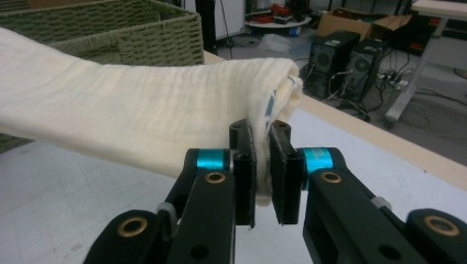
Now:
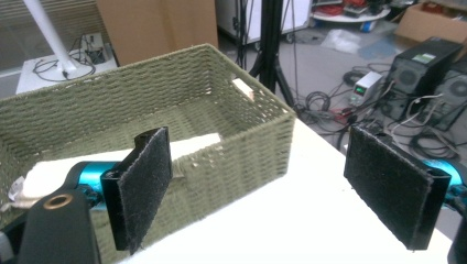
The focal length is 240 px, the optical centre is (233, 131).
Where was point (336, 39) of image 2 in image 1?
[270, 41]
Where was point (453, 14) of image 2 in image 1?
[356, 18]
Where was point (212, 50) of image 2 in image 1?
[142, 1]
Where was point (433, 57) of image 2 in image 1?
[339, 42]
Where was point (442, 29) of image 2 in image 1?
[348, 28]
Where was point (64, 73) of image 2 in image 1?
out of view
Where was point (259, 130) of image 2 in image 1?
[173, 21]
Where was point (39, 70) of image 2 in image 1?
out of view
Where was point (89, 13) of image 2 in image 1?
hidden
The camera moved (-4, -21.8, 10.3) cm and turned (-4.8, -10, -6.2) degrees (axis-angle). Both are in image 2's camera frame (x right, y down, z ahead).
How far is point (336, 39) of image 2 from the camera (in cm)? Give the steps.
Same point in image 1: (270, 41)
Lens distortion: small
Without the rotation = (270, 41) rotated by (4.8, 10, 6.2) degrees = (328, 20)
Disparity in y = 20 - 39 = -19 px
Pixels from centre = 20 - 131 = -111 px
Depth = (focal length * move down - pixels from centre * move ahead) / disparity = (240 * (-21.8) - (-111) * 10.3) / (-19) = (-5232 - (-1143.3)) / (-19) = -4088.7 / (-19) = 215.2 cm
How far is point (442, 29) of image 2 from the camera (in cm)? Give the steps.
Same point in image 1: (348, 28)
Lens distortion: small
Without the rotation = (348, 28) rotated by (4.8, 10, 6.2) degrees = (425, 7)
Disparity in y = 7 - 29 = -22 px
Pixels from centre = 7 - 131 = -124 px
Depth = (focal length * move down - pixels from centre * move ahead) / disparity = (240 * (-21.8) - (-124) * 10.3) / (-22) = (-5232 - (-1277.2)) / (-22) = -3954.8 / (-22) = 179.8 cm
